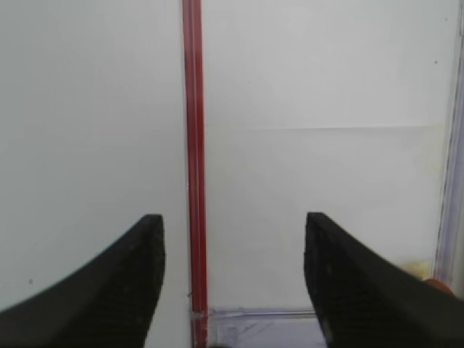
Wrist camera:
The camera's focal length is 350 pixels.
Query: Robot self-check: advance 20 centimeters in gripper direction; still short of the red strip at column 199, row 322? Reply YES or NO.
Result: NO.
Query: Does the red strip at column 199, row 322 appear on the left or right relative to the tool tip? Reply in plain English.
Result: The lateral correction needed for the red strip at column 199, row 322 is to the left.
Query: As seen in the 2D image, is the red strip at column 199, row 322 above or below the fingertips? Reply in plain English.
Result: The red strip at column 199, row 322 appears below the fingertips in the 2D image.
